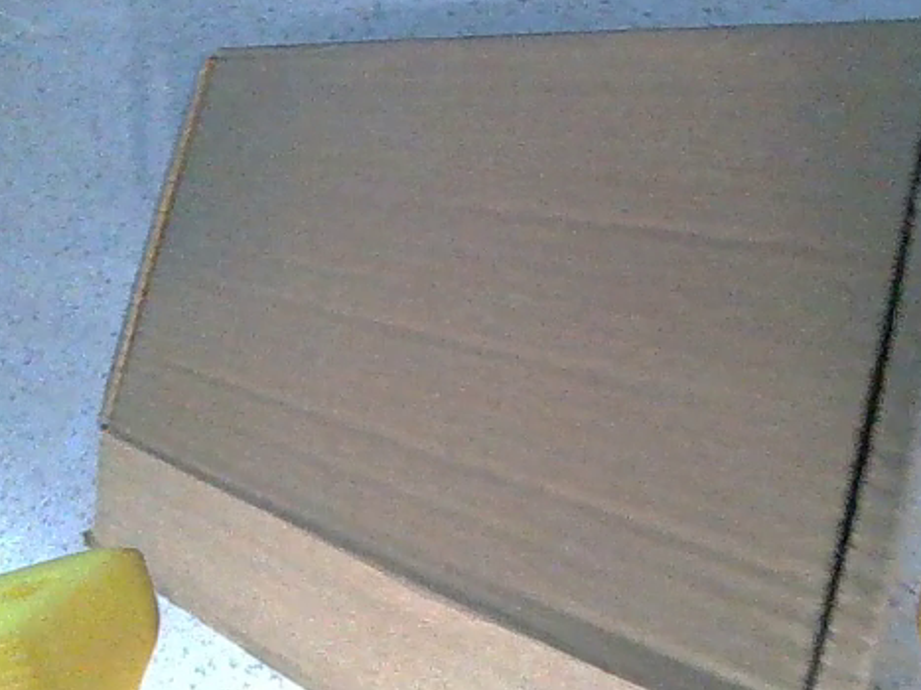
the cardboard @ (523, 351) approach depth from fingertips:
11.1 cm
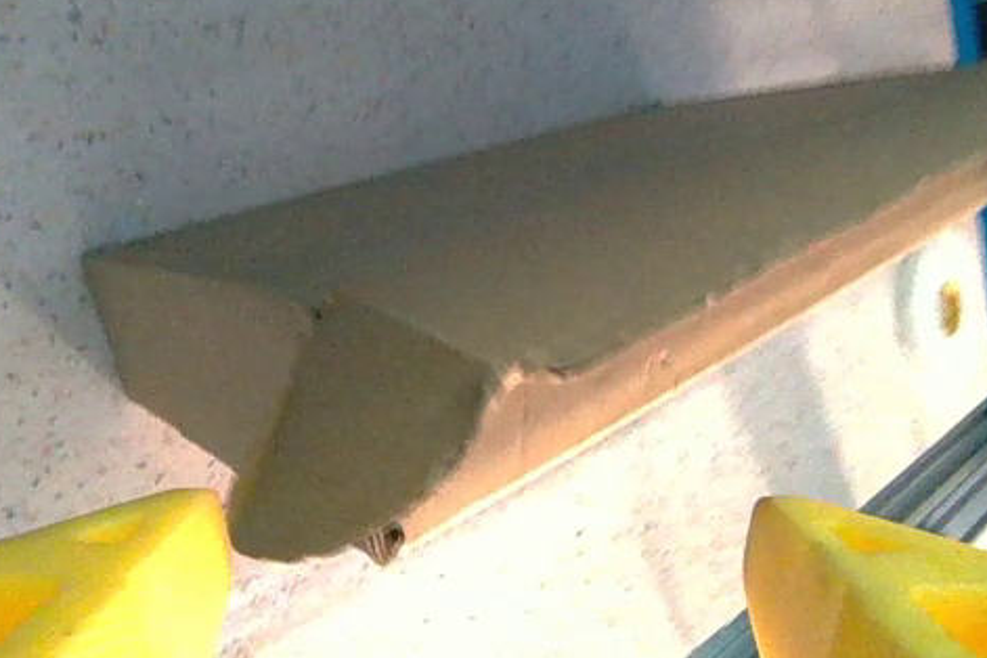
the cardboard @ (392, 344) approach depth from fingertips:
3.1 cm
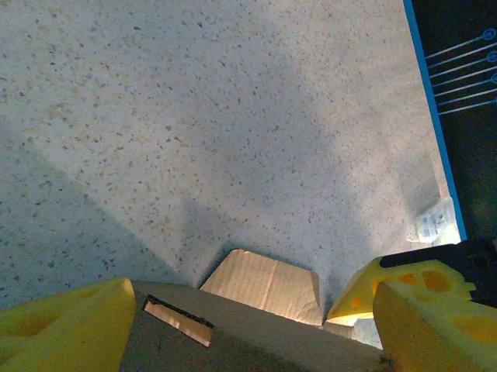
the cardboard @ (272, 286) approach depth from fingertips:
12.2 cm
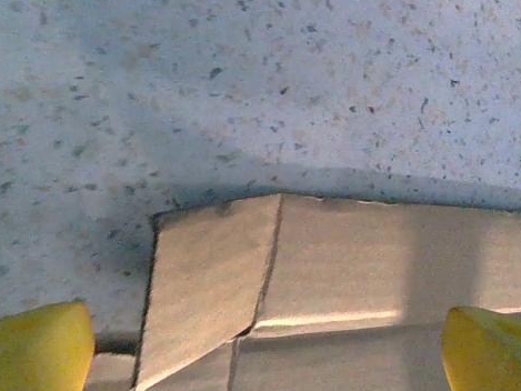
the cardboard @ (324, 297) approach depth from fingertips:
4.8 cm
